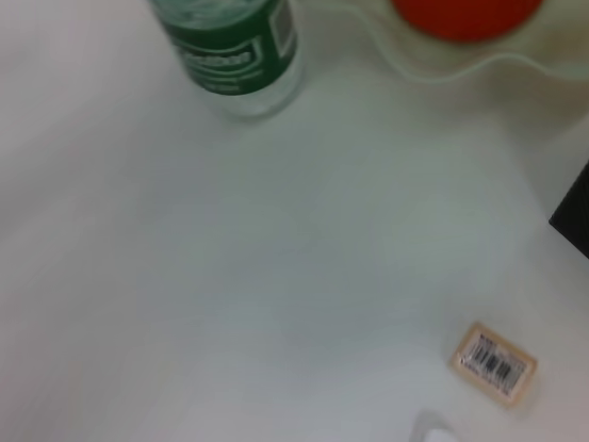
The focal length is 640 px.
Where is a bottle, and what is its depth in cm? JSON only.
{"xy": [229, 38], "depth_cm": 26.8}
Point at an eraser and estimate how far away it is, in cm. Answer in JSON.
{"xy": [492, 361], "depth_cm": 28.3}
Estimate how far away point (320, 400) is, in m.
0.284
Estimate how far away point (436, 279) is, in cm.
30.0
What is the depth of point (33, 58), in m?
0.358
